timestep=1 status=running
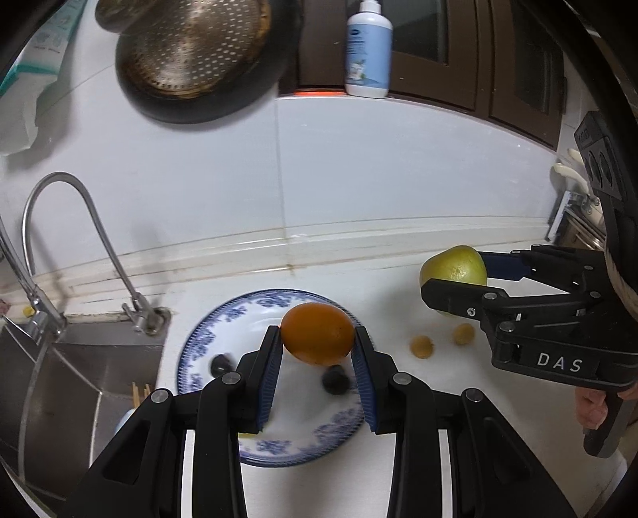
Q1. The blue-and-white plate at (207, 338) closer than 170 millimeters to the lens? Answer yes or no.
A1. No.

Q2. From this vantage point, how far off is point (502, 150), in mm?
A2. About 310 millimeters.

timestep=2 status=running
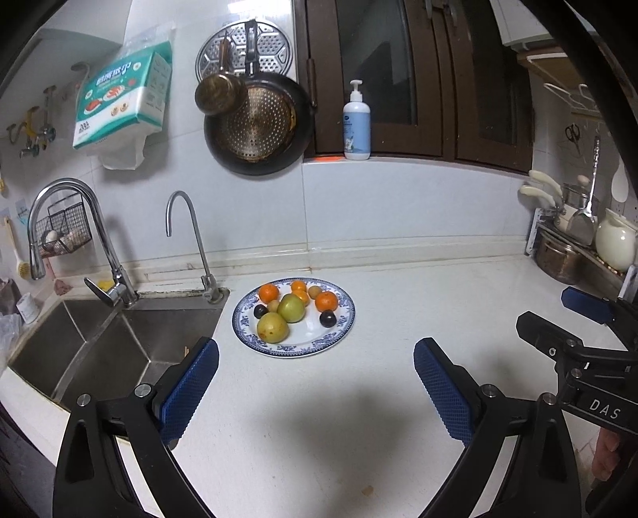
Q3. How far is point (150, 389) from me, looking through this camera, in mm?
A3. About 66 millimeters.

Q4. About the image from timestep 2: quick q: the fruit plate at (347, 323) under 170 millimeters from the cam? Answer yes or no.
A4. No.

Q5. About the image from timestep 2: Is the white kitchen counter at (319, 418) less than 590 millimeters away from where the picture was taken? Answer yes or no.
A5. Yes.

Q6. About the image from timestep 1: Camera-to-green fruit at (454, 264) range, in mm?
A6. About 138 millimeters.

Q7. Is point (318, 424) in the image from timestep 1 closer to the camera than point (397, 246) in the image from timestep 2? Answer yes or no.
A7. Yes.

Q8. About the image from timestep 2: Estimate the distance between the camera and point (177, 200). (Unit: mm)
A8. About 496 millimeters.

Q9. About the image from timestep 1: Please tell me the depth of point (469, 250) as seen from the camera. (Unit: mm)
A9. About 141 millimeters.

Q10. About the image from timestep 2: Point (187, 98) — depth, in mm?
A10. About 379 millimeters.

